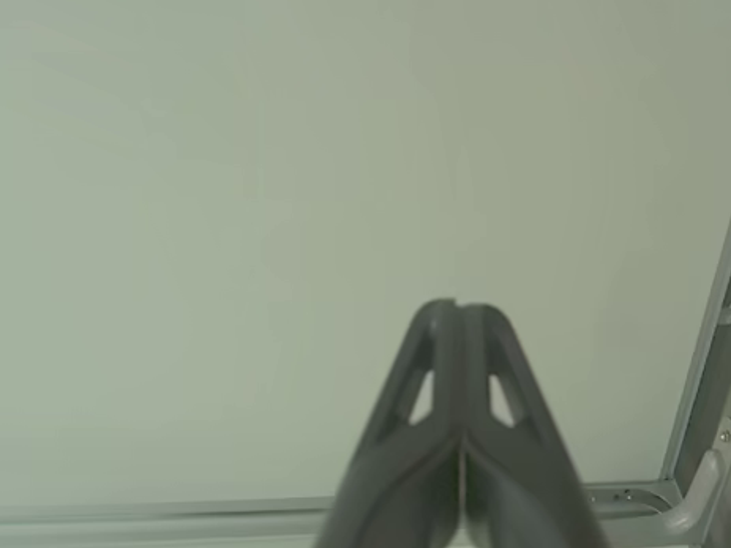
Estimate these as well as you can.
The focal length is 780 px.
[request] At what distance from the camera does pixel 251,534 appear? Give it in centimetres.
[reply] About 107.5 cm.
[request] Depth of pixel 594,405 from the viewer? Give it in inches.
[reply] Depth: 41.0 in.
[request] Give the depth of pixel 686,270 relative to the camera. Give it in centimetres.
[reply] Close to 92.2 cm.
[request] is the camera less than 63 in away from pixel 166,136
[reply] yes
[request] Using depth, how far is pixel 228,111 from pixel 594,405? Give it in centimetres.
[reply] They're about 61.7 cm apart.
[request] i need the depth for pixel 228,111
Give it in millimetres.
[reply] The camera is 817 mm from pixel 228,111.
